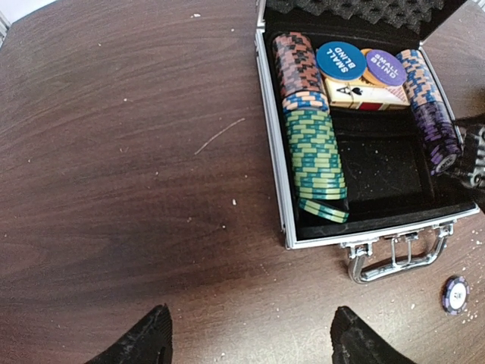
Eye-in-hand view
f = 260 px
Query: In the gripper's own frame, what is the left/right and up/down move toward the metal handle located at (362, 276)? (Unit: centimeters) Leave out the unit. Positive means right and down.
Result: 9.2, 5.6
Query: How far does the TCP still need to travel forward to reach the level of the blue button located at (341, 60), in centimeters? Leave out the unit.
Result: 17.6
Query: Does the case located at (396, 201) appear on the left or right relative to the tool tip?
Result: right
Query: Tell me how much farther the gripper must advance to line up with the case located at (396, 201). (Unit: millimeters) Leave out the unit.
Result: 124
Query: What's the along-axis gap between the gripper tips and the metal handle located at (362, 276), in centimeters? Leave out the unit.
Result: 7.9
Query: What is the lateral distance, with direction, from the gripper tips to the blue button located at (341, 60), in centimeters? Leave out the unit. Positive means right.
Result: 8.3
